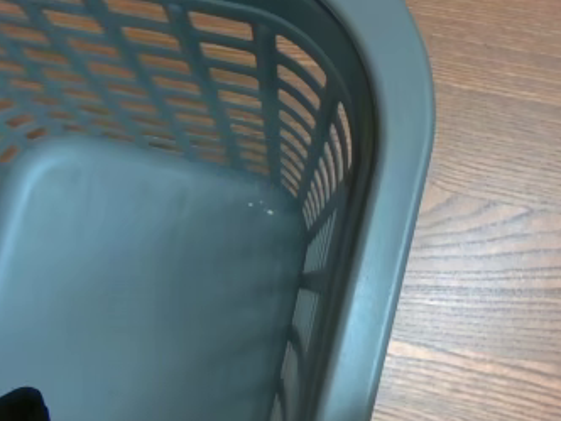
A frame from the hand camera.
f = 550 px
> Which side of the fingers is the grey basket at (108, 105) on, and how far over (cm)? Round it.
Seen from the wrist camera, the grey basket at (108, 105) is offset from the fingertips by 13 cm to the left.
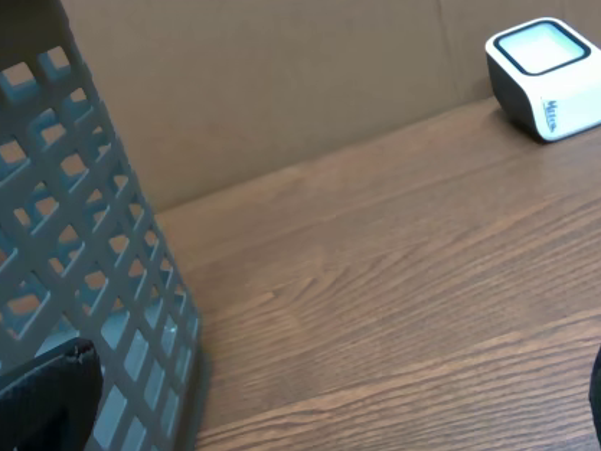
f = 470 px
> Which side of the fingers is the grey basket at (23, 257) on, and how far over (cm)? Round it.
Seen from the wrist camera, the grey basket at (23, 257) is offset from the fingertips by 12 cm to the left.
